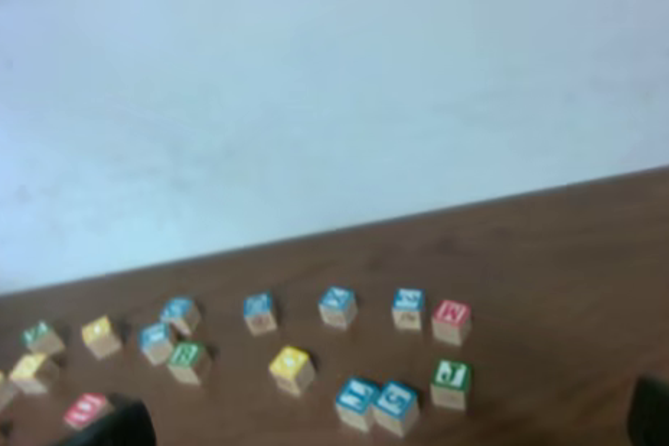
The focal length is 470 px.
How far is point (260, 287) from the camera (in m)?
0.597
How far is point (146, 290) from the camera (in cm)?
63.1
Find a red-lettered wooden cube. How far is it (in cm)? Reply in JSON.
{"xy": [450, 319], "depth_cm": 46.5}
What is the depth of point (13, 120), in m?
0.537
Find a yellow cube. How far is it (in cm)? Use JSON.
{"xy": [290, 367], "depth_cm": 45.1}
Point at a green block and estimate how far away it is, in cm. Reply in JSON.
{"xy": [454, 373], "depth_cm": 41.5}
